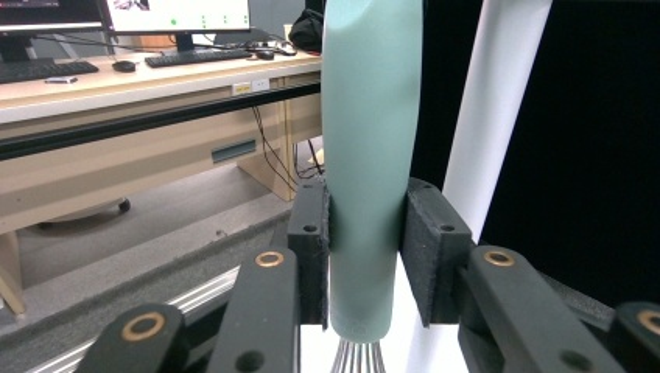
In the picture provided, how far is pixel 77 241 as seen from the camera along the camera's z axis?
153.2cm

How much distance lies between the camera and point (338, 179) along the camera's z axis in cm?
9.1

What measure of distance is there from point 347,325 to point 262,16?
3.37 meters

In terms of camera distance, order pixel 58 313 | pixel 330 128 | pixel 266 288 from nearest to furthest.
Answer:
pixel 266 288
pixel 330 128
pixel 58 313

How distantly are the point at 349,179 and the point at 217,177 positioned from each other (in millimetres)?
2064

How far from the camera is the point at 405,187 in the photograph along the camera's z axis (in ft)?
0.31

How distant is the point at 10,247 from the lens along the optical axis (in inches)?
53.26

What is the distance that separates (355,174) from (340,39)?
33mm

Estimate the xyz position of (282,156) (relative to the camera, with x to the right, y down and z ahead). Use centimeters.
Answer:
(-23.6, -15.1, 167.3)

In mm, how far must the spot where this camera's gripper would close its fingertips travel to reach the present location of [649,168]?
916

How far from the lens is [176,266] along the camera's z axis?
4.644ft

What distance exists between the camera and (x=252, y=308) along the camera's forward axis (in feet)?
0.18

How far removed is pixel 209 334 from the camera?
6.5 cm

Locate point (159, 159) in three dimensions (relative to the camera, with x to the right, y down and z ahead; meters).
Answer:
(-0.665, -0.107, 1.311)

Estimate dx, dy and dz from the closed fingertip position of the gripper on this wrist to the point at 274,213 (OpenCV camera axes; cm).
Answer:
(-29.6, 13.2, 163.3)

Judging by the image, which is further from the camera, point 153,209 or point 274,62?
point 153,209

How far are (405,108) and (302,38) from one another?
1817 millimetres

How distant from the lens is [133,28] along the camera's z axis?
134.9 centimetres

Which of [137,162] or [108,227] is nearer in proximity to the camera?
[137,162]

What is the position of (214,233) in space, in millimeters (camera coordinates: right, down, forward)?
(-551, 224, 1600)

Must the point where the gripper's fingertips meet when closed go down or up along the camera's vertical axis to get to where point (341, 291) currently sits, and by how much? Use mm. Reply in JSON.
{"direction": "down", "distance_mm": 26}

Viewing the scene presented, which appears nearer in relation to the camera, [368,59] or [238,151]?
[368,59]

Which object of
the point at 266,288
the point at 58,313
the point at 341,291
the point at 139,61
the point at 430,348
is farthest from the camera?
the point at 139,61

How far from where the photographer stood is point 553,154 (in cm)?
89.2

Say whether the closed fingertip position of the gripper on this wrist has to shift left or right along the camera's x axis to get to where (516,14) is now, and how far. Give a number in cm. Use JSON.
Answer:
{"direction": "right", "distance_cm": 5.1}

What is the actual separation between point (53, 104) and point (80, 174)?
277mm

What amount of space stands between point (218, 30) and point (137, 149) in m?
0.69
